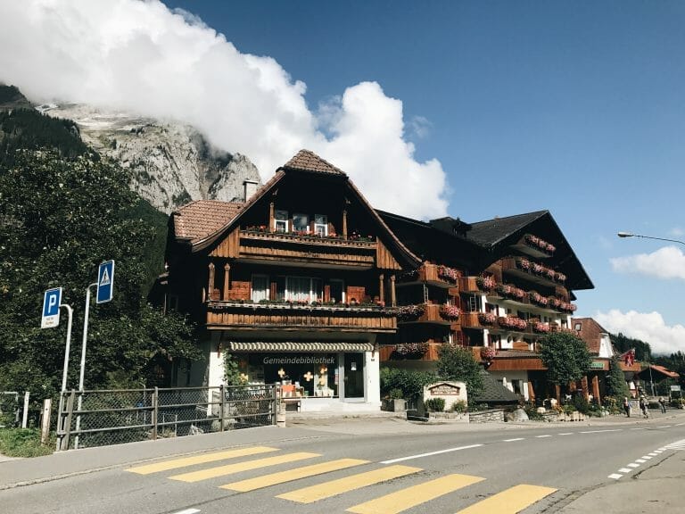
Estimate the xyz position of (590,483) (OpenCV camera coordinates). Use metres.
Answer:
(4.53, 4.12, 10.77)

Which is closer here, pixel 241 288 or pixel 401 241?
pixel 241 288

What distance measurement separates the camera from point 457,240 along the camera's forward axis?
43125mm

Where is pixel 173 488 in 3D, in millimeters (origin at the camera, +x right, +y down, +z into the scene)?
(-2799, 3832, 9789)

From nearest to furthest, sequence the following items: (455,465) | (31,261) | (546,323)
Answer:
(455,465) < (31,261) < (546,323)

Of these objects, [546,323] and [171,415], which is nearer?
[171,415]

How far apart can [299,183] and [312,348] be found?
8.26 m

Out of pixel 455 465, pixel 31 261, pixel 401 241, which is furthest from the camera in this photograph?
pixel 401 241

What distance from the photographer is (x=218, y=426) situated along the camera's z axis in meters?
19.0

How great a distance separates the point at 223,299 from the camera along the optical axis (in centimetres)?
2667

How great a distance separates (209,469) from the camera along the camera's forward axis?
454 inches

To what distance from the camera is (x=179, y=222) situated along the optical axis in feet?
94.9

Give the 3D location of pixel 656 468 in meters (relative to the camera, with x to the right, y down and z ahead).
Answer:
(6.82, 4.61, 12.86)

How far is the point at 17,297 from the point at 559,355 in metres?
34.6

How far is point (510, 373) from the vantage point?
44.9 meters

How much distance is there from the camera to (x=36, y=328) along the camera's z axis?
2231 cm

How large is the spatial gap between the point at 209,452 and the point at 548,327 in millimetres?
44951

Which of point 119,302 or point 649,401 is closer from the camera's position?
point 119,302

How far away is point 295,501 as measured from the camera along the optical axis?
8812 mm

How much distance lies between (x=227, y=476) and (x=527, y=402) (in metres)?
33.5

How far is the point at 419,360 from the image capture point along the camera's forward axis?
1465 inches

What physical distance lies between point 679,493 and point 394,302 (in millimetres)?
20113

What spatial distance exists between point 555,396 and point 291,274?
2864 centimetres
